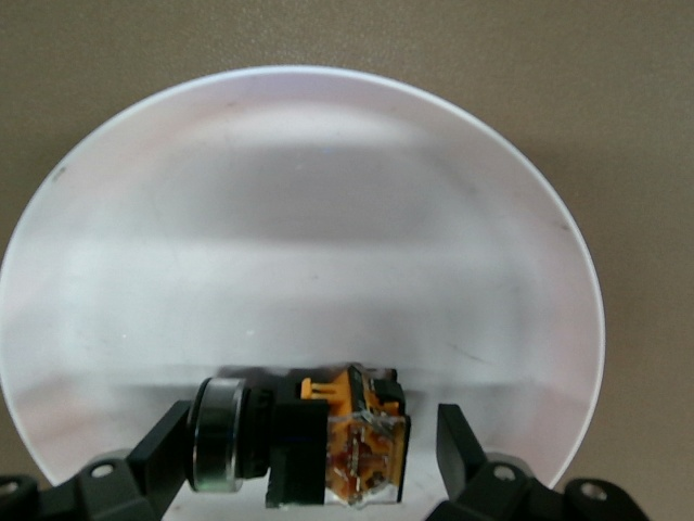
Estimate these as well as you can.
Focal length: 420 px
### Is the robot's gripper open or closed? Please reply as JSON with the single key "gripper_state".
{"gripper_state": "open"}

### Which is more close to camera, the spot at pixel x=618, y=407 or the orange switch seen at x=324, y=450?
orange switch seen at x=324, y=450

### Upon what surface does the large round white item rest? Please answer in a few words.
A plain brownish surface

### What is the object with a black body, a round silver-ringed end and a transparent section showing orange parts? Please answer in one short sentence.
It appears to be an electrical push-button switch.

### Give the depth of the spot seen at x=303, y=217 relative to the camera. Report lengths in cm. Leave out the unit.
13.3

